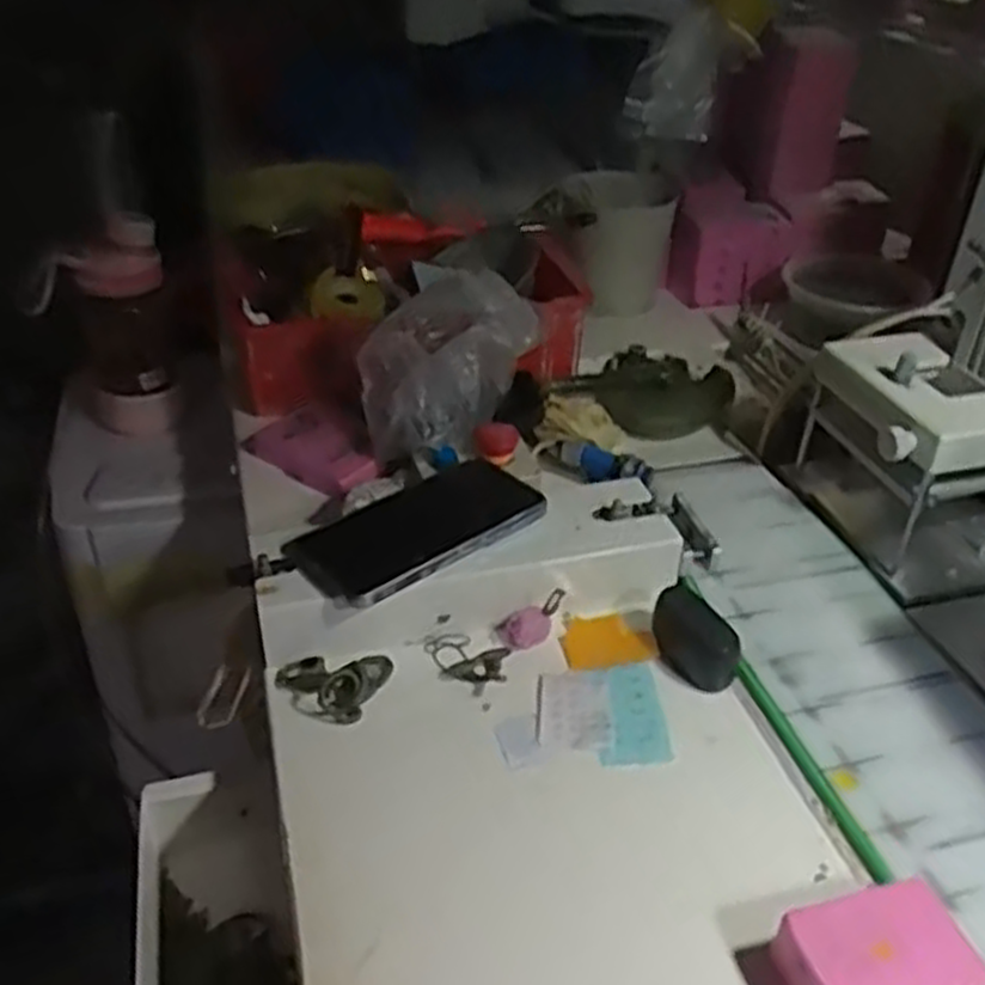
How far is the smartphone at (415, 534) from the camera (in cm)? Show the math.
Edges: (311, 584), (528, 486)
Actual span across the line of sight ≈ 14.4 cm
Apparent span = √((528 - 311)² + (584 - 486)²) = 238 px
Focal length ≈ 950 px
Distance from the camera = focal length × actual span / apparent span = 950 × 14.4 / 238 = 57.5 cm
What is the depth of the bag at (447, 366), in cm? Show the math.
Edges: (457, 269), (457, 450)
Actual span across the line of sight ≈ 12.7 cm
Apparent span = 450 - 269 = 181 px
Distance from the camera = focal length × actual span / apparent span = 950 × 12.7 / 181 = 66.7 cm
